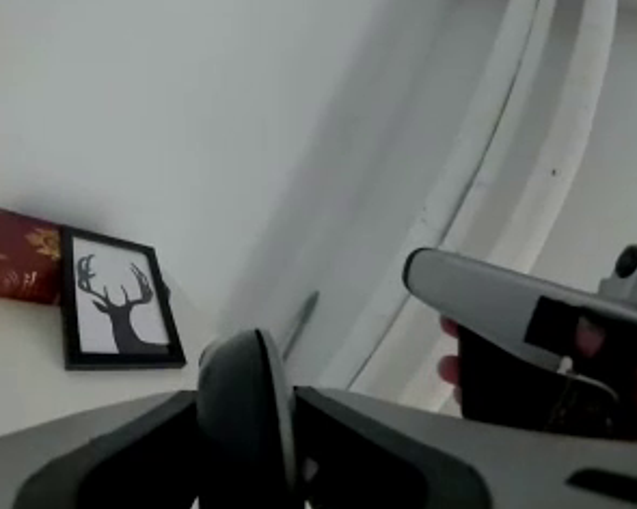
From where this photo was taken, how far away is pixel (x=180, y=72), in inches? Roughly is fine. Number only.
18
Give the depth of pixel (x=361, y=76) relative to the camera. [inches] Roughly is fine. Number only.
31
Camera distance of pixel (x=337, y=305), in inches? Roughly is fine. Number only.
40
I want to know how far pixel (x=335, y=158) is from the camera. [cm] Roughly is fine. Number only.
85
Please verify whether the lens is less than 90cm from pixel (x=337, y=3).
Yes
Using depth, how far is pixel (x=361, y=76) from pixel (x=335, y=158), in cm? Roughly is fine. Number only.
23
